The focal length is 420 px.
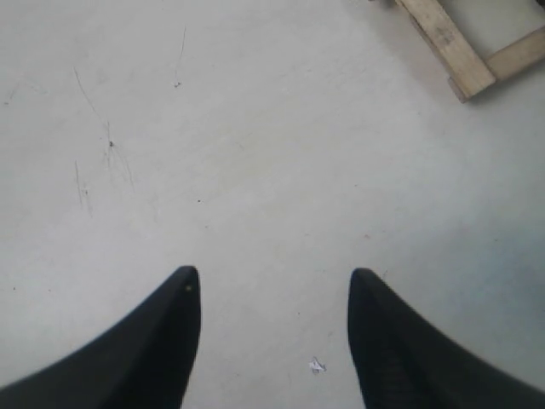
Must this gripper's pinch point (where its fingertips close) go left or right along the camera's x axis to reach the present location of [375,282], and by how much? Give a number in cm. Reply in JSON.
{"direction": "right", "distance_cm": 2.5}

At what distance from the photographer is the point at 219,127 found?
279 mm

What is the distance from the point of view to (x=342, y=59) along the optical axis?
28.0cm

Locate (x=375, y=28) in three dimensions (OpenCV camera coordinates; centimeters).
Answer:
(7.0, -10.5, 28.2)

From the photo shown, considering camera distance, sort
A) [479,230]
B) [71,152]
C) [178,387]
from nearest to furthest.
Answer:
1. [178,387]
2. [479,230]
3. [71,152]

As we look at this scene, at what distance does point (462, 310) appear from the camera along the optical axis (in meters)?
0.246

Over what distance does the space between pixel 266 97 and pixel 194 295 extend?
0.629 feet

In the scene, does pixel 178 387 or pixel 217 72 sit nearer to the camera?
pixel 178 387

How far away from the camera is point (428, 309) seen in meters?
0.247

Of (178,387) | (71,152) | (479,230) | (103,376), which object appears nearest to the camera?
(103,376)

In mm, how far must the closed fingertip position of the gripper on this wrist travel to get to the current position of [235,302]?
146

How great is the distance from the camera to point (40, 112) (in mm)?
292

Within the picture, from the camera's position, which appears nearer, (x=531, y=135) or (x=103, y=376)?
(x=103, y=376)

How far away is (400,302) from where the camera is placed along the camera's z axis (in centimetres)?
9.6

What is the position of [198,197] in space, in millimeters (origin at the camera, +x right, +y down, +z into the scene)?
(-47, 8, 272)

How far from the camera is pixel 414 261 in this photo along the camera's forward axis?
253 millimetres

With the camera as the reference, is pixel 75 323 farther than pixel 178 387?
Yes

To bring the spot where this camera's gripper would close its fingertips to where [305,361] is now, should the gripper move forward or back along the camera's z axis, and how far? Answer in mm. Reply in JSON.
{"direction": "forward", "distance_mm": 128}

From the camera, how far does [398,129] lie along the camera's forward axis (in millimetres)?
268

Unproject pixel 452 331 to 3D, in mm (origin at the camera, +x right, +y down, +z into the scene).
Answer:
(105, 84, 244)

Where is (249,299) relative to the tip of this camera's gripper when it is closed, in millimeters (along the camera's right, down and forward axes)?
(-15, 38, 138)

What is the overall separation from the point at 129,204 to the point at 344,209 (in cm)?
13.9

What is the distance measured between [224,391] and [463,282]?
15.4 cm

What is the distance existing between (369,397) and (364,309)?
0.020 m

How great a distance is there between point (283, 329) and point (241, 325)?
2.6cm

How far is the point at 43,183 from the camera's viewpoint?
0.283 m

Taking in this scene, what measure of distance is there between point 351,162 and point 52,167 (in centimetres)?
19.9
